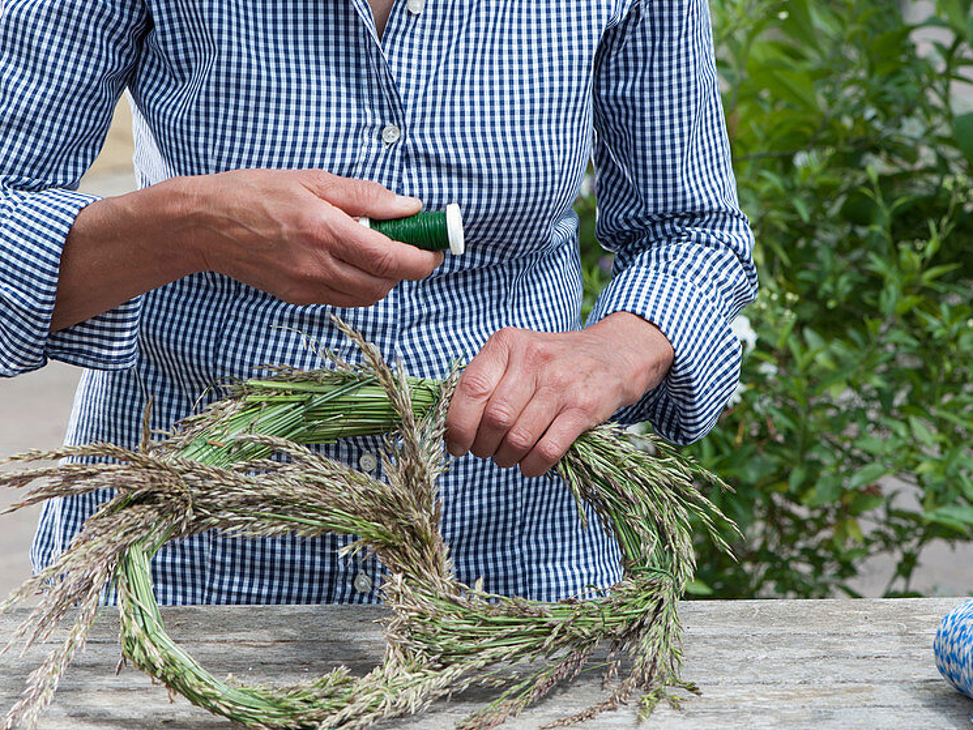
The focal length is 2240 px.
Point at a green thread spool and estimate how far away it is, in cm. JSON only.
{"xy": [426, 229], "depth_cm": 131.4}
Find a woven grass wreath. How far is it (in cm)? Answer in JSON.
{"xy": [384, 521], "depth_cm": 130.3}
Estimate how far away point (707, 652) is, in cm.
136.6
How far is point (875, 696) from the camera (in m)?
1.299
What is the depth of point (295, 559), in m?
1.498
